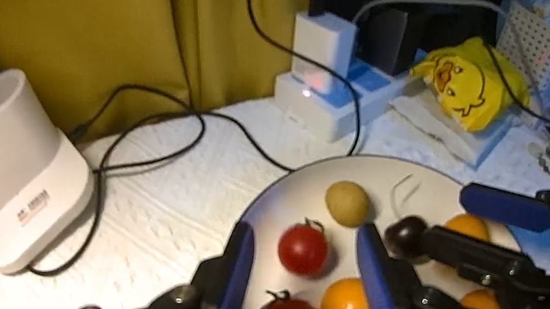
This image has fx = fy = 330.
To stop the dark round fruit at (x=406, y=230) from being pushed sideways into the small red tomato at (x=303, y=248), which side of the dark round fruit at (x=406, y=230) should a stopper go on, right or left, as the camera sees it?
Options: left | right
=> left
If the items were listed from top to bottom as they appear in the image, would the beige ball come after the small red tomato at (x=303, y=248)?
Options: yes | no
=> no
